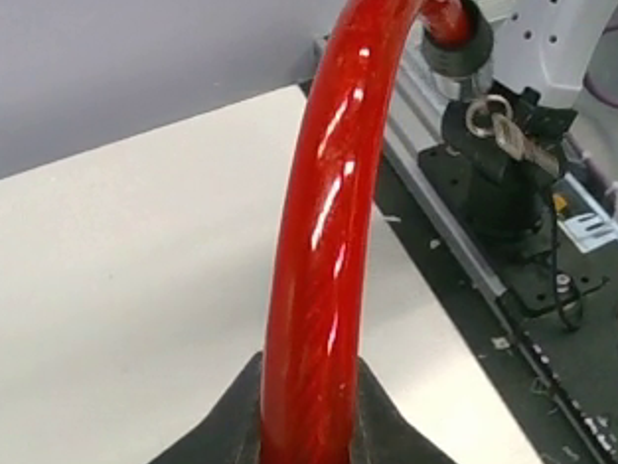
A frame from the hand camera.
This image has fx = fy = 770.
How far back from the lens is the spot at (461, 68) in millimeters? Tell me briefly.

547 millimetres or so.

Please determine whether the spot at (275, 44) is closer to the camera than the spot at (494, 141).

no

I'm wondering how far the spot at (24, 401) is from the spot at (575, 386). Give it in millimeters. Tell me briefly.

Approximately 416 millimetres.

